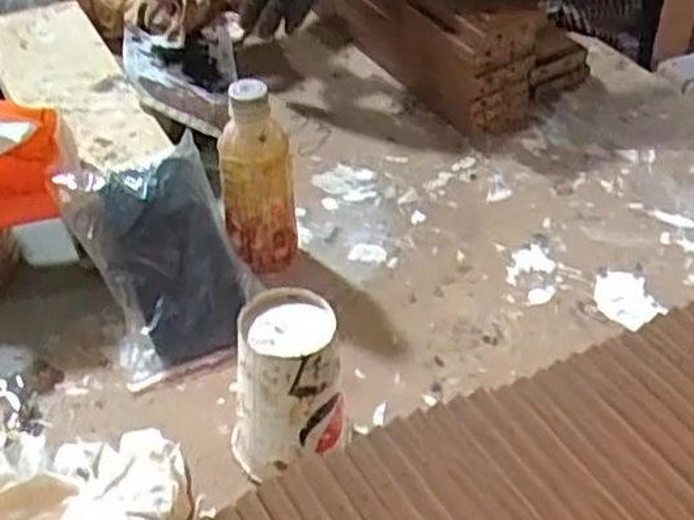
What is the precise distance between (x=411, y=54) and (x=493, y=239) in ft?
0.77

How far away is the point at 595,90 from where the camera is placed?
0.95m

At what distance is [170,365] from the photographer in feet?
2.19

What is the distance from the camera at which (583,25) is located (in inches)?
40.81

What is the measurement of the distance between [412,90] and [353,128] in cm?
8.7

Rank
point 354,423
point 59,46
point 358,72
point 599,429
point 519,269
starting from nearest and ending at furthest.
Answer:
point 599,429 → point 354,423 → point 519,269 → point 59,46 → point 358,72

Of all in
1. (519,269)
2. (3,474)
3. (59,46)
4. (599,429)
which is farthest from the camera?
(59,46)

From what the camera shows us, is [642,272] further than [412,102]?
No

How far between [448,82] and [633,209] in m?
0.23

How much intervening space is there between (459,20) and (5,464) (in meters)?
0.57

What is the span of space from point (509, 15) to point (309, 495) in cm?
53.5

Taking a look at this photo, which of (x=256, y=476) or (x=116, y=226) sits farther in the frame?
(x=116, y=226)

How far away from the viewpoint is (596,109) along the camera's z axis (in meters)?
0.93

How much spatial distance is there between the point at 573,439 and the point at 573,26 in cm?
66.2

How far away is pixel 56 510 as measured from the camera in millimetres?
542

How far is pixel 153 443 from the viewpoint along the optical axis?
57.7cm

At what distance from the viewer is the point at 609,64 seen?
99.8 centimetres

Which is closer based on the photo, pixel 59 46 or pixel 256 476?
pixel 256 476

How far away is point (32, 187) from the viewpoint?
27.53 inches

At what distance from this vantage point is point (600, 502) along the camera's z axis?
1.528 ft

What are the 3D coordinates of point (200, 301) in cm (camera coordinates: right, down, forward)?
(-11.5, 3.2, 66.8)

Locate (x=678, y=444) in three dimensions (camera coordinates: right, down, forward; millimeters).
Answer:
(196, 109, 496)

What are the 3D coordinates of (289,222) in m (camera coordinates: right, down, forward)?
(-0.048, -0.031, 0.714)
